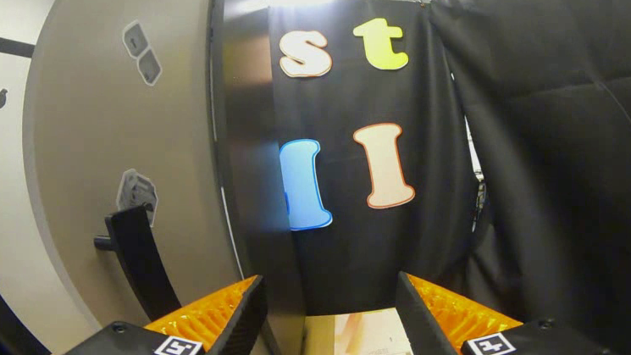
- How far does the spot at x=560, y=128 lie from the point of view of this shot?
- 16.3 in.
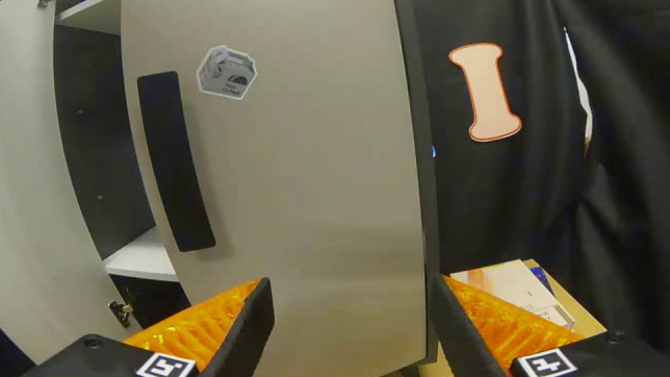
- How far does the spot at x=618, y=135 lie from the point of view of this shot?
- 25.0 in.
